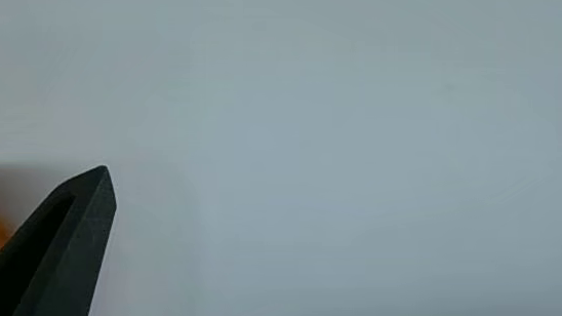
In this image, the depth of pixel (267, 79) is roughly 14.3 in.
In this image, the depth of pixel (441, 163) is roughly 13.1 in.
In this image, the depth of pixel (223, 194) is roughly 14.2 in.
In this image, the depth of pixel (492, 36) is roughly 13.2 in.
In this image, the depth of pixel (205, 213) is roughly 14.2 in.
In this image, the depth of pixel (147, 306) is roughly 14.2 in.
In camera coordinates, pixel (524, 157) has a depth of 12.7 in.
